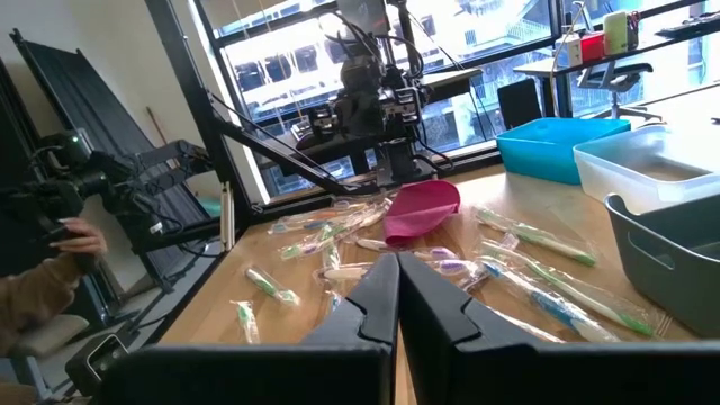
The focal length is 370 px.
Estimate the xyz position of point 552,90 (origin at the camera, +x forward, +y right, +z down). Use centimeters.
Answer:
(230.9, 116.8, -71.0)

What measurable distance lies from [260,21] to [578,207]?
11.903 ft

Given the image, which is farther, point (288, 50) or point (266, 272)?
point (288, 50)

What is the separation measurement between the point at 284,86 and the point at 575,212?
3492 mm

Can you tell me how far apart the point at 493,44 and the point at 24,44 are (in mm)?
3552

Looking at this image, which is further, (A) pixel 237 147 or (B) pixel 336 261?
(A) pixel 237 147

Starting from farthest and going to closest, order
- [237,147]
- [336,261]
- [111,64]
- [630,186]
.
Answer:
[111,64] → [237,147] → [336,261] → [630,186]

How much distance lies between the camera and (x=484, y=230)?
0.505 m

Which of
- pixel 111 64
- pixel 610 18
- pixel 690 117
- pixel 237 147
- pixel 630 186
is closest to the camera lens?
pixel 630 186

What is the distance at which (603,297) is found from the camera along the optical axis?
1.058ft

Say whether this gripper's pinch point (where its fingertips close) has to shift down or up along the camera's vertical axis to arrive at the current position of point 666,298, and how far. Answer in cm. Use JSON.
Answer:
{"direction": "down", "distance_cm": 5.5}

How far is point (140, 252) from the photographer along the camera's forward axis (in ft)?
2.785

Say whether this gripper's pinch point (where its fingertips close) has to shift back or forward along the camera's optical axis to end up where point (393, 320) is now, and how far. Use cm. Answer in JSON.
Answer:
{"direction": "back", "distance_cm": 4.3}

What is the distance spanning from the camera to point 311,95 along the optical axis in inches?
141.27

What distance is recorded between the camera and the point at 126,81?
3.197 meters

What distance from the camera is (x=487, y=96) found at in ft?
11.649

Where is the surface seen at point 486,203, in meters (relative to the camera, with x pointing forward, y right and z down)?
(0.581, 0.187, 0.000)

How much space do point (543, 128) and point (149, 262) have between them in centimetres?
282.3

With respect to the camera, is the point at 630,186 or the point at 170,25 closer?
the point at 630,186

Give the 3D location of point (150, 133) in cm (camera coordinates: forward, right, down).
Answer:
(337.6, -202.1, -64.4)

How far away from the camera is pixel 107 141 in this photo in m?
2.575

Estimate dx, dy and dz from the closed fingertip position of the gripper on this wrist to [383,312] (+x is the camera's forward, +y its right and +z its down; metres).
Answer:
(-0.040, -0.008, 0.002)

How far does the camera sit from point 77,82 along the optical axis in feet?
8.533

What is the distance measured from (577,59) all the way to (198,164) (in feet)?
7.002

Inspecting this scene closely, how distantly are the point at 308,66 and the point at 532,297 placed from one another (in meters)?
3.539

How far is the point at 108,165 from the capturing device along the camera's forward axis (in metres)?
0.763

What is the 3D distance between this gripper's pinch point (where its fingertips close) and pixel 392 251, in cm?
40.8
